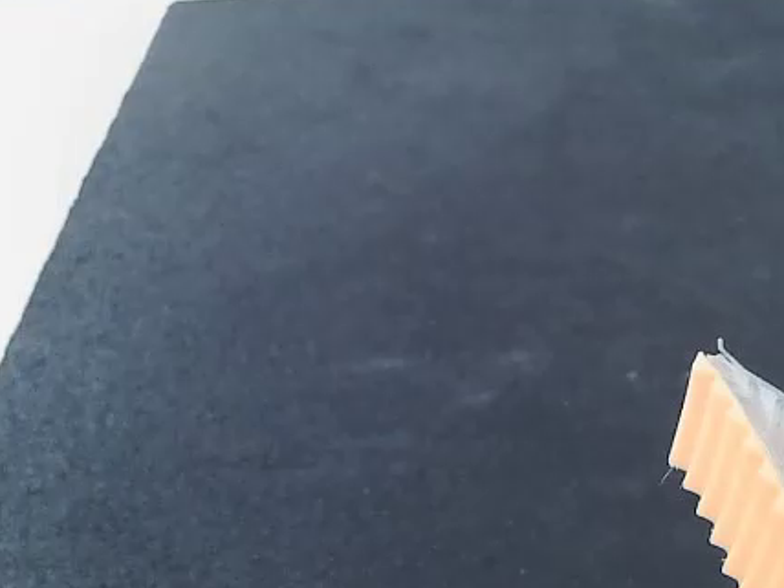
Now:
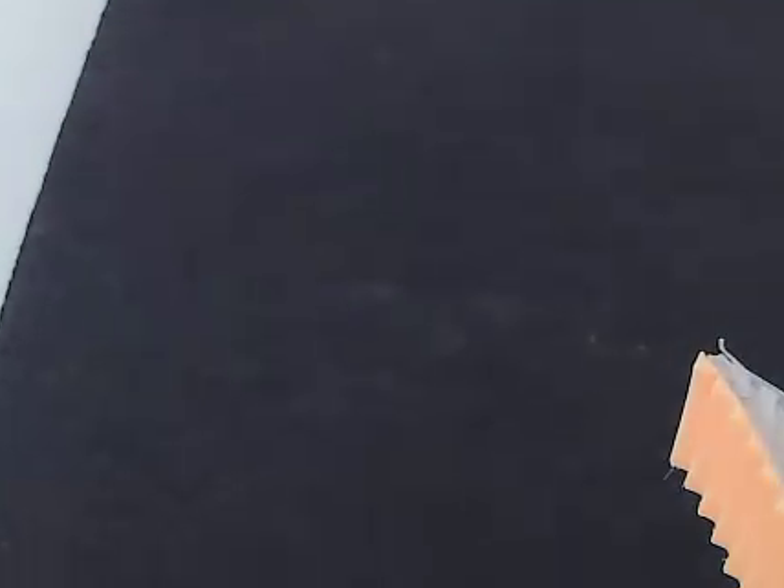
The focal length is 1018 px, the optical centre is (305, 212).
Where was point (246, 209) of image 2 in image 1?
[238, 315]
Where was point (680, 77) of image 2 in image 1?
[692, 160]
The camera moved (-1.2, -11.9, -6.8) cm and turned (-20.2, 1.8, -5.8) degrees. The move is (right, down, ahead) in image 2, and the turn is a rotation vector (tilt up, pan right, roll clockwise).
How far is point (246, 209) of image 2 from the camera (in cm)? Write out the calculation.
Match in image 1: (238, 315)
Lens distortion: small
Corrected for the turn = (238, 315) rotated by (20.2, -1.8, 5.8) degrees = (211, -59)
Disparity in y = -59 - 209 = -268 px
Pixels from centre = -59 - 212 = -271 px
Depth = (focal length · move down - pixels from centre · move ahead) / disparity = (1018 · (-11.9) - (-271) · (-6.8)) / (-268) = (-12114.2 - 1842.8) / (-268) = -13957 / (-268) = 52.1 cm
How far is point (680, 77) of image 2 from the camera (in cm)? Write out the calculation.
Match in image 1: (692, 160)
Lens distortion: too large to triangulate
Estimated depth ≈ 60.6 cm
